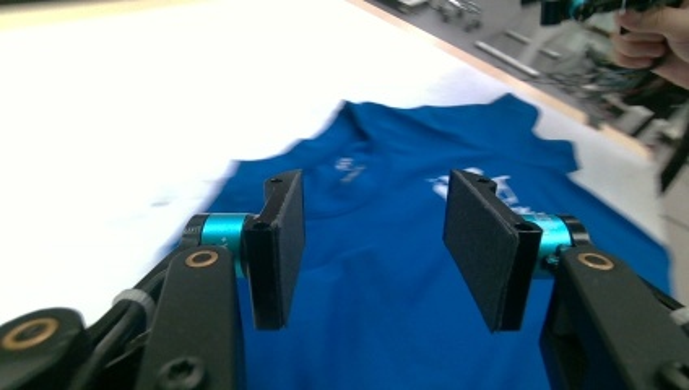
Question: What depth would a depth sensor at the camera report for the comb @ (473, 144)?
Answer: I'd need a view that shows the comb, and this one doesn't.

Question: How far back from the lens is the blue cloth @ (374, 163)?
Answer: roughly 0.265 m

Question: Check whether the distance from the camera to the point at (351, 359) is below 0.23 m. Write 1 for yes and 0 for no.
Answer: 1

